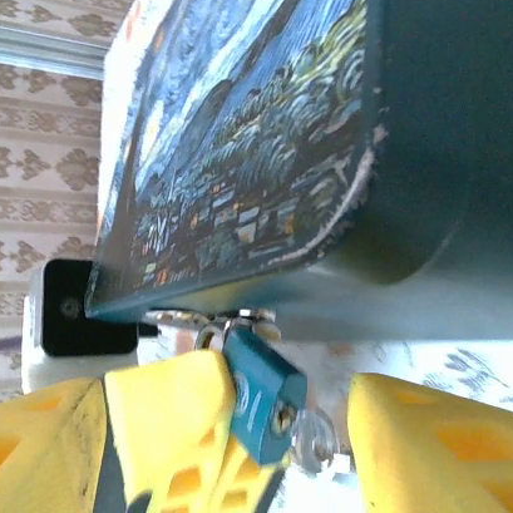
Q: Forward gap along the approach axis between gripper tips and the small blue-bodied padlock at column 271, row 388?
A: 1.5 cm
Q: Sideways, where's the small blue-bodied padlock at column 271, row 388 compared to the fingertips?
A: right 1.1 cm
